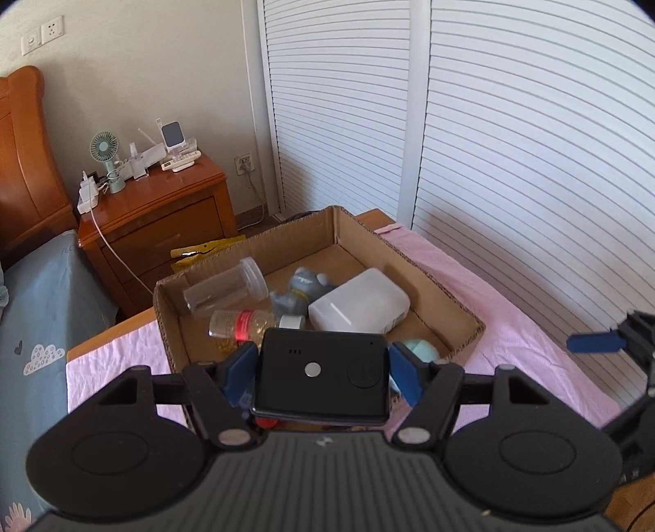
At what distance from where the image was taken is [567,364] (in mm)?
270

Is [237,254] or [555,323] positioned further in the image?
[555,323]

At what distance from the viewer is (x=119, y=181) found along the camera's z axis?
799 mm

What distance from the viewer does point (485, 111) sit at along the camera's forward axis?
16.45 inches

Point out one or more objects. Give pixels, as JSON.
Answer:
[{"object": "clear jar", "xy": [223, 286]}]

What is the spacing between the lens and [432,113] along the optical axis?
514 millimetres

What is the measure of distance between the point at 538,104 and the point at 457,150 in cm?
20.1

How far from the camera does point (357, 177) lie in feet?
2.897

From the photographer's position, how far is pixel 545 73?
284 mm

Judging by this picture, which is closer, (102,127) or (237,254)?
(237,254)

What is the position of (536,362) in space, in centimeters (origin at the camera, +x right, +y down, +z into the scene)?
(24.8, 10.2, 28.1)

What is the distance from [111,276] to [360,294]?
2.680 ft

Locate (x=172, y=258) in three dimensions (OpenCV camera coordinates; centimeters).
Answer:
(-47.0, -5.1, 86.8)

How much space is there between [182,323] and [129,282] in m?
0.637

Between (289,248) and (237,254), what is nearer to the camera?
(237,254)

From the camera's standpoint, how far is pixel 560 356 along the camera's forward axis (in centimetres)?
27.9

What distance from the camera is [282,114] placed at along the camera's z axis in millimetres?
1071

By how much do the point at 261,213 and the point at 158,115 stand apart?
2.314 feet
